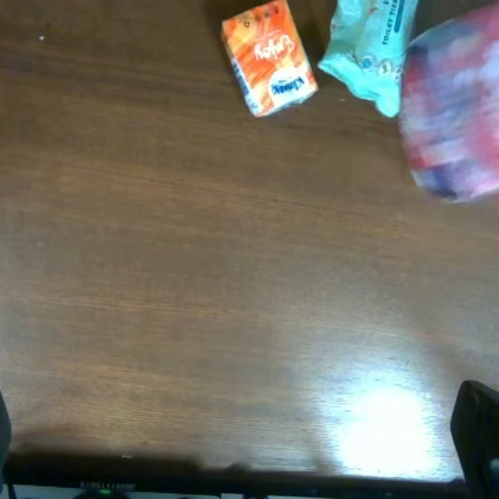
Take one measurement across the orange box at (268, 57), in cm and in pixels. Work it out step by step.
Physical size ≈ 5.6 cm
Opposite edges: (234, 71), (303, 45)
Size in pixels = √((303 − 234)² + (71 − 45)²) = 74 px
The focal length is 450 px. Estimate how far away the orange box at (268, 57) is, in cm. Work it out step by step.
Distance from the camera = focal length × physical size / size in pixels = 450 × 5.6 / 74 = 34.1 cm
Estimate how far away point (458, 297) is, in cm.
42.5
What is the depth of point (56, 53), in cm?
34.6
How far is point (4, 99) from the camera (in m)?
0.345
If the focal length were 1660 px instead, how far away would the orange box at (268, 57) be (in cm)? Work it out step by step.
Distance from the camera = focal length × physical size / size in pixels = 1660 × 5.6 / 74 = 125.6 cm
